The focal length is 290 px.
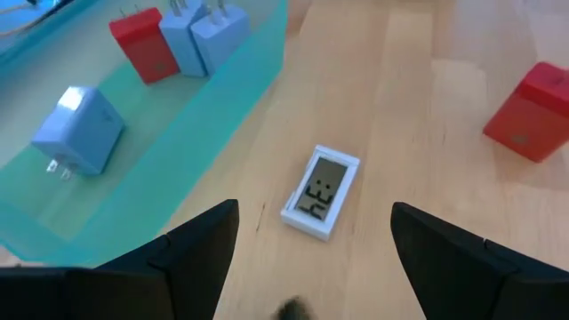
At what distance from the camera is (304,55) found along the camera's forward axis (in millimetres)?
300

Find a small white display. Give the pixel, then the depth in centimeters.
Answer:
(320, 193), 20.3 centimeters

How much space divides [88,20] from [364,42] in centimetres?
33.1

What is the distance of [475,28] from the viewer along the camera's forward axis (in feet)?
0.996

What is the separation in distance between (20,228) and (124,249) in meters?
0.102

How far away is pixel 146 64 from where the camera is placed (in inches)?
10.86

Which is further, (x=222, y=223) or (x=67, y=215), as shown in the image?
(x=67, y=215)

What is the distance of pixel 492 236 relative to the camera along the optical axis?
189mm

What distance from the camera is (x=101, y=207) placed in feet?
0.490

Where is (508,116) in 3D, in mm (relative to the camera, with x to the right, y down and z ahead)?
(162, -34, 209)

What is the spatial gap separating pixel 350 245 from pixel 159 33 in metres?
0.243

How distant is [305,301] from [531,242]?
0.151 meters

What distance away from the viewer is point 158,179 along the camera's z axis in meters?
0.182

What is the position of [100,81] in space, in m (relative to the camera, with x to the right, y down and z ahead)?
(-0.197, -0.086, 0.301)

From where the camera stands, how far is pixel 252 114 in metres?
0.262

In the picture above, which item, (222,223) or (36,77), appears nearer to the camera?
(222,223)

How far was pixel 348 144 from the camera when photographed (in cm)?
23.7

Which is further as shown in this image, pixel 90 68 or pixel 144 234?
pixel 90 68
